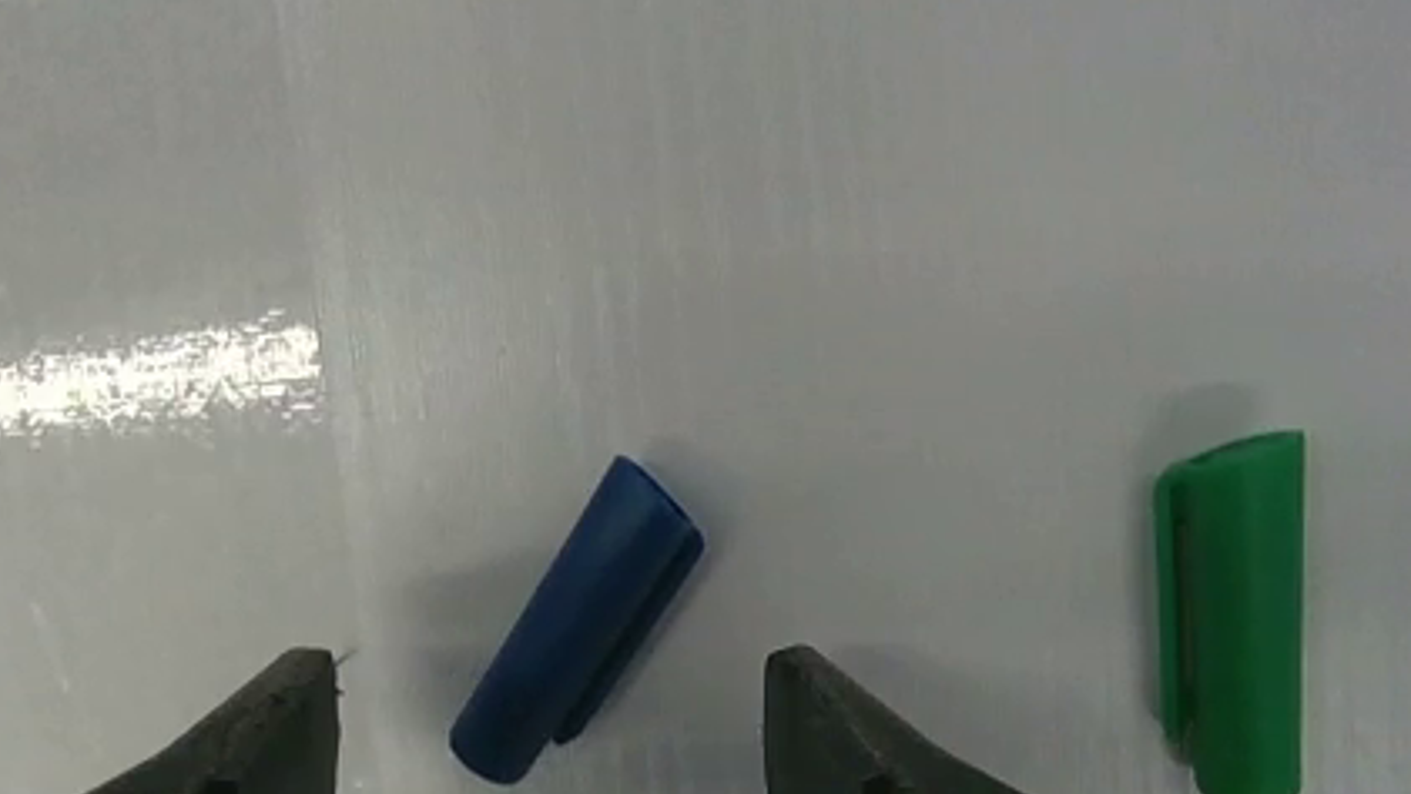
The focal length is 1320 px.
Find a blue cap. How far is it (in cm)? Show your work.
Pixel: (628, 554)
Edge pixels: (492, 779), (666, 493)
Apparent span = √((666 - 492)² + (779 - 493)²) = 335 px
True span ≈ 4.1 cm
Depth = focal length × true span / apparent span = 1320 × 4.1 / 335 = 16.2 cm
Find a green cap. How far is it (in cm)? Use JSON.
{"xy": [1231, 500], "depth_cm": 13.9}
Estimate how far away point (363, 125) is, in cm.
15.3
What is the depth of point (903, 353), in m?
0.15
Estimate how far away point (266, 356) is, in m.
0.16
